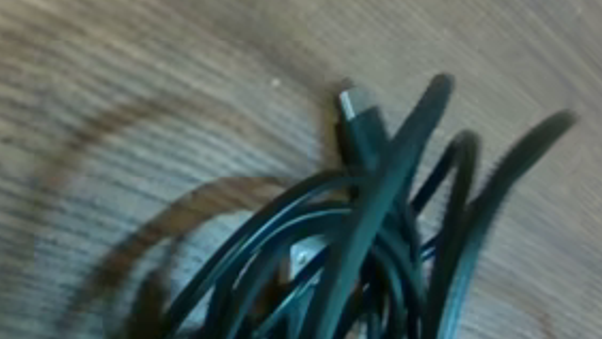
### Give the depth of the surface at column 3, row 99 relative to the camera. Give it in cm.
11.4

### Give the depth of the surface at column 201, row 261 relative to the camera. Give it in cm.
15.0

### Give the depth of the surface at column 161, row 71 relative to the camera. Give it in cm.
13.6

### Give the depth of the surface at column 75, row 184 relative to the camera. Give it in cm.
12.7

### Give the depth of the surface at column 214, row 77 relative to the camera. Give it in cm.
14.6

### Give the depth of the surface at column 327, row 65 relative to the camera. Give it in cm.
16.8

